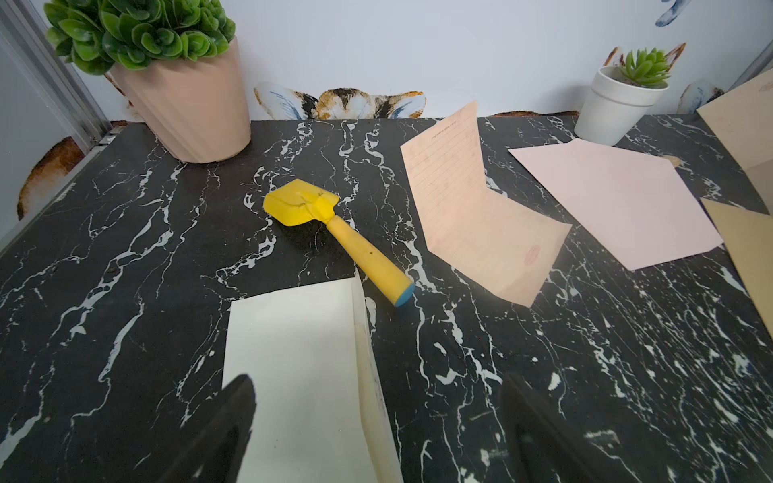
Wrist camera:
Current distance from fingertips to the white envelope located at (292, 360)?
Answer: 5.2 inches
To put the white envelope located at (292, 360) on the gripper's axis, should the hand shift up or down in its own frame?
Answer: down
